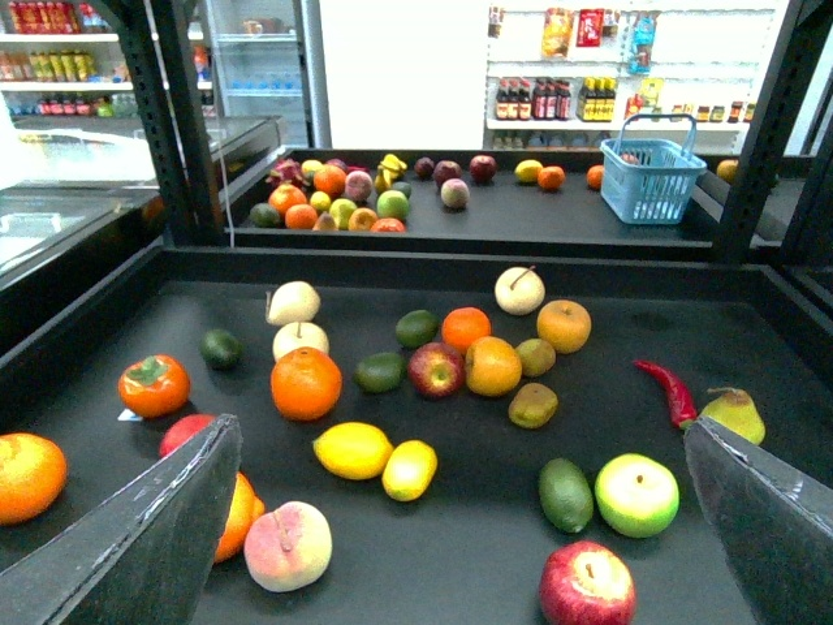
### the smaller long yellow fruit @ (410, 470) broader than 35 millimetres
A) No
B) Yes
B

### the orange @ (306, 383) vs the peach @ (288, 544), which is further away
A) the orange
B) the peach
A

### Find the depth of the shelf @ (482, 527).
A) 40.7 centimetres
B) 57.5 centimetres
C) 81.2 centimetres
B

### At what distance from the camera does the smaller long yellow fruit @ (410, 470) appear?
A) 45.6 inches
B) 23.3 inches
B

